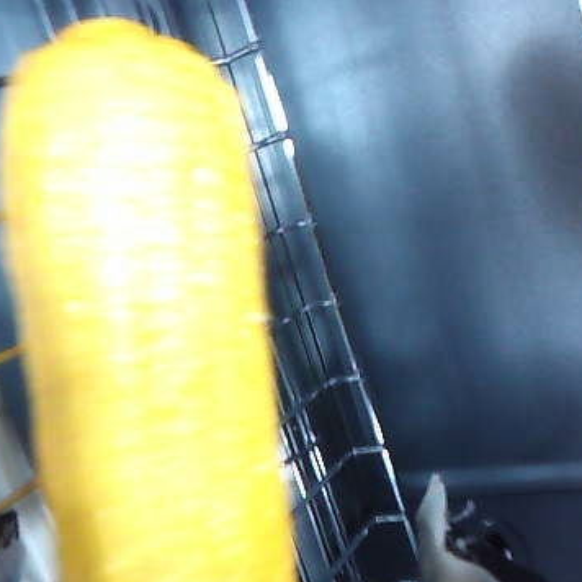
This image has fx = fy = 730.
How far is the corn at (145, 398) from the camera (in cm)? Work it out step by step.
Physical span: about 4.1 cm
Edges: (33, 411), (275, 385)
Span in pixels = sqrt((275 - 33)^2 + (411 - 385)^2) = 243 px
Depth = focal length * physical span / span in pixels = 730 * 4.1 / 243 = 12.3 cm
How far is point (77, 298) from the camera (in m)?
0.115
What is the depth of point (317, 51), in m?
0.257
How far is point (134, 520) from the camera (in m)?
0.118
